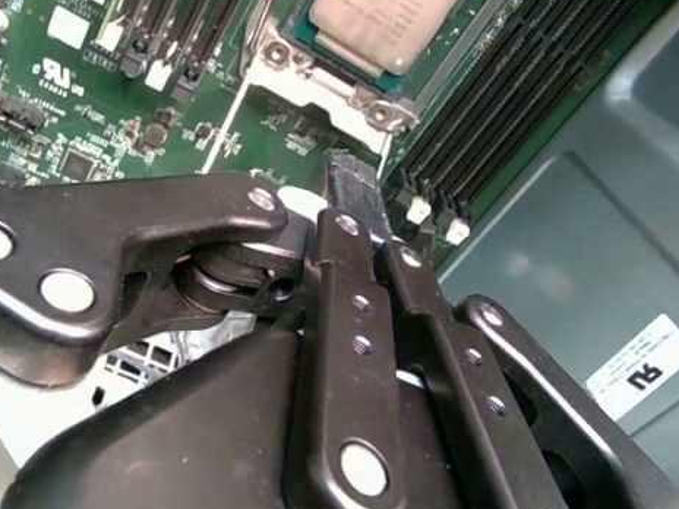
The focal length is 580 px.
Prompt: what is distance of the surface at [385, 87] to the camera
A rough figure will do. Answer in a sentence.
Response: From where the picture was taken, the surface at [385, 87] is about 22 cm away.

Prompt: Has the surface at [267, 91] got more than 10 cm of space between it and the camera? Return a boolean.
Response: True

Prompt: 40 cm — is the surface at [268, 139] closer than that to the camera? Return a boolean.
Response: True

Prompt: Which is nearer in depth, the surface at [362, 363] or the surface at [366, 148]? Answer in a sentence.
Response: In this photo, of the surface at [362, 363] and the surface at [366, 148], the one closer to the camera is the surface at [362, 363].

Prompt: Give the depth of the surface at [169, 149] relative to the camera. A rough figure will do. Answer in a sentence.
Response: The surface at [169, 149] appears at a camera distance of 23 cm.

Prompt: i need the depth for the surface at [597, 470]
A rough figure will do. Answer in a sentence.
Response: The camera depth at the surface at [597, 470] is 10 cm.

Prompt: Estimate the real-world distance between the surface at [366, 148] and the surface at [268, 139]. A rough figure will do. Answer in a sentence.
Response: As the crow flies, the surface at [366, 148] to the surface at [268, 139] is 4 cm.

